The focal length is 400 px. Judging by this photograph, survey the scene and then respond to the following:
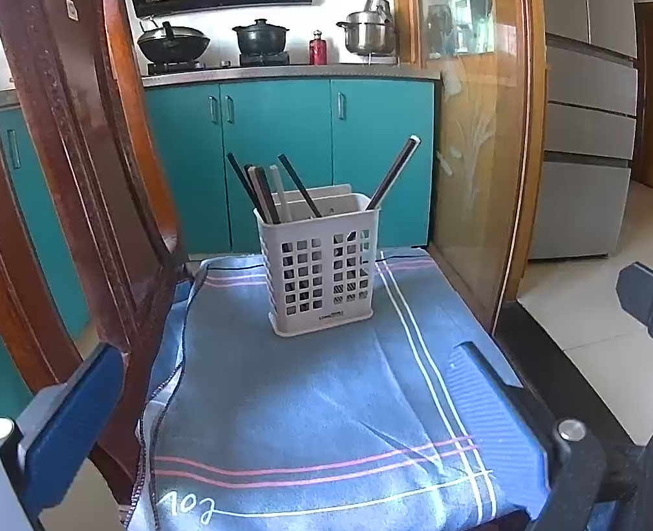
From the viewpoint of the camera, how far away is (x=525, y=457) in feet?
0.24

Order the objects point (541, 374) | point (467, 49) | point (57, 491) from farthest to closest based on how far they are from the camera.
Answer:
point (467, 49)
point (541, 374)
point (57, 491)

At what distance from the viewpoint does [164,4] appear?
1.52 metres

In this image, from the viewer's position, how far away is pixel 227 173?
149.8 cm

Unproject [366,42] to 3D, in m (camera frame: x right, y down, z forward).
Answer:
(0.208, -1.033, 1.654)

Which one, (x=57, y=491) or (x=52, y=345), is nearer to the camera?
(x=57, y=491)

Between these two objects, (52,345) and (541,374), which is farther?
(541,374)

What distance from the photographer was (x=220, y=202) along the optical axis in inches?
60.70

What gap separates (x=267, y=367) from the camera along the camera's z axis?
44.7cm

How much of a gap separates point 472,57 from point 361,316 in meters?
1.09

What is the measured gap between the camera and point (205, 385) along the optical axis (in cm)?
40.0

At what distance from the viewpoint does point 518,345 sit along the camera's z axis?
1158 millimetres

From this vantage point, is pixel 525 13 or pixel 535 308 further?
pixel 535 308

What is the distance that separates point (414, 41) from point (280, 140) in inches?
33.99

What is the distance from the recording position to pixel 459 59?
1268 millimetres

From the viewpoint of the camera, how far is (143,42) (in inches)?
54.13

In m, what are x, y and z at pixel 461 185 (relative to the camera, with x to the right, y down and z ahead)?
(0.501, -0.285, 1.387)

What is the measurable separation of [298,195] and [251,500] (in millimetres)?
359

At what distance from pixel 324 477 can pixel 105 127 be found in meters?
0.40

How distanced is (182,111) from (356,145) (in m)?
0.69

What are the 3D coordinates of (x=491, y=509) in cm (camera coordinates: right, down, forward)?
(14.5, 20.8, 27.3)

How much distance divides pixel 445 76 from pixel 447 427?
4.706 ft

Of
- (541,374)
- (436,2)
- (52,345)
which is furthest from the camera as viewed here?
(436,2)
